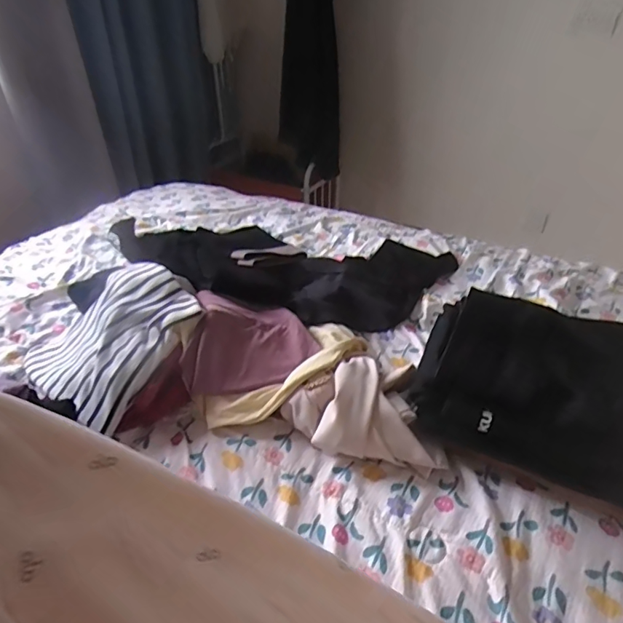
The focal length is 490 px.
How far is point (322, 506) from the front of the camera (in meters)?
0.643

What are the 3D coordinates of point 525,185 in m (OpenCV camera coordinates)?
(0.912, -0.536, 2.087)

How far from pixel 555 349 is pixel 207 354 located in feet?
1.611

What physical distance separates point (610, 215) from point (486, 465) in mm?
1767

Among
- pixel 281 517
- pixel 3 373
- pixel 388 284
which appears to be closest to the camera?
pixel 281 517

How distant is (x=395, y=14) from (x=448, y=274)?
1.442 meters

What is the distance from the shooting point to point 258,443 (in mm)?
713

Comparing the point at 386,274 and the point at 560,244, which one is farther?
the point at 560,244

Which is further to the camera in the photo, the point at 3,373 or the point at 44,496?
the point at 3,373

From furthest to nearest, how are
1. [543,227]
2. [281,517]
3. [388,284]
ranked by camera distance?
1. [543,227]
2. [388,284]
3. [281,517]

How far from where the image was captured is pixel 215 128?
248.3 centimetres

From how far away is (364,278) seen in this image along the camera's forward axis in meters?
1.021

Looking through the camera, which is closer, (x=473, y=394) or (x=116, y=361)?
(x=473, y=394)

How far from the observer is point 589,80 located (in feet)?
6.147

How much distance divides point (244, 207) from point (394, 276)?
56.4 centimetres

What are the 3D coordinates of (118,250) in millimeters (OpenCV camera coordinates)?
(-463, -146, 1174)

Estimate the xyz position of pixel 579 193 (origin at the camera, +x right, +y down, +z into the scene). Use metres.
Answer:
(1.106, -0.488, 2.014)

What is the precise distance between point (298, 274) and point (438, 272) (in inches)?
12.38

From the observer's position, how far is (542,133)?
200.3cm

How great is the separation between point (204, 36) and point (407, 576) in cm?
235.2

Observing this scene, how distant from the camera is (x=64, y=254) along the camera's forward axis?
1186 mm

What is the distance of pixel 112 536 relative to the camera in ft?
1.355

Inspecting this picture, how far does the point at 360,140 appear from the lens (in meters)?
2.239
